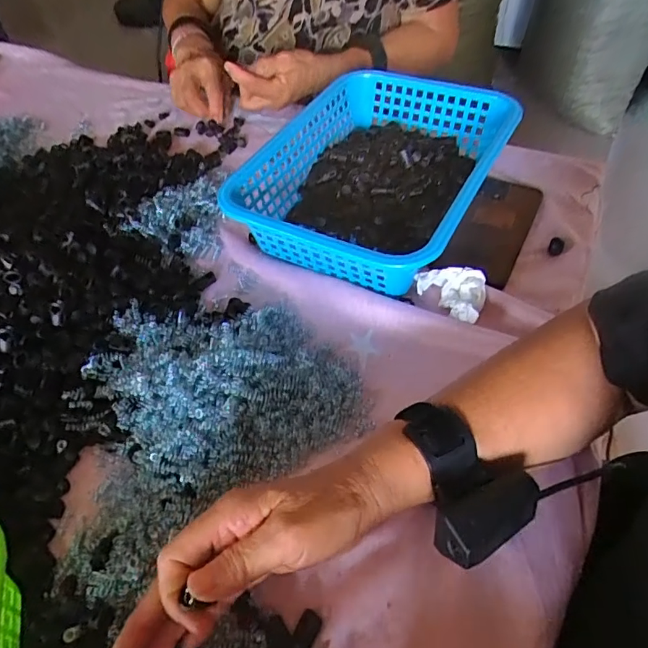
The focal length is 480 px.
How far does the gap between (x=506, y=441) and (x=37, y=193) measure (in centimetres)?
58.1

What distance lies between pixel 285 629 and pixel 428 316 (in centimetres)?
26.3

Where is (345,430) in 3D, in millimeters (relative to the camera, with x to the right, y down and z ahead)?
(17, 83, 379)

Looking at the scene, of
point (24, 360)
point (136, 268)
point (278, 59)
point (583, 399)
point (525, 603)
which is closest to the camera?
point (525, 603)

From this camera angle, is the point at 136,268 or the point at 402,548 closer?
the point at 402,548

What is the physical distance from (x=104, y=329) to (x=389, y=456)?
0.27 m

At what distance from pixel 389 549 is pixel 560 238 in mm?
353

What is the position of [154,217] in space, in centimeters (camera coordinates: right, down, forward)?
(-18.2, -11.4, 52.0)

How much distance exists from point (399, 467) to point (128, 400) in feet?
0.73

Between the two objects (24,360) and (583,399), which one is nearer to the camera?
(583,399)

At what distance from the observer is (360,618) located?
304 millimetres

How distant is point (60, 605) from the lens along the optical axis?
1.014 ft

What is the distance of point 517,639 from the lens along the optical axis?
0.28 m

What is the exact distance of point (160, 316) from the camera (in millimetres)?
442

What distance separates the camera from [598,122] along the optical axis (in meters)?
1.51

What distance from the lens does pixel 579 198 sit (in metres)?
0.55

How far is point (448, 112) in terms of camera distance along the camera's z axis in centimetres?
57.3

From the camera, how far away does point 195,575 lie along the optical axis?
249 millimetres

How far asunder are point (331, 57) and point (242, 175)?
293 millimetres

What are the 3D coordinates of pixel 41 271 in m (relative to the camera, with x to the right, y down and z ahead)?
(-0.245, -0.045, 0.420)

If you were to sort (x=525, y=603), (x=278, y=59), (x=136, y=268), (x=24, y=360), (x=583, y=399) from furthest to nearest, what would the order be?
(x=278, y=59), (x=136, y=268), (x=24, y=360), (x=583, y=399), (x=525, y=603)

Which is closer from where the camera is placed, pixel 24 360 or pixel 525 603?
pixel 525 603

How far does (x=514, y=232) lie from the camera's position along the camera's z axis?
20.11 inches
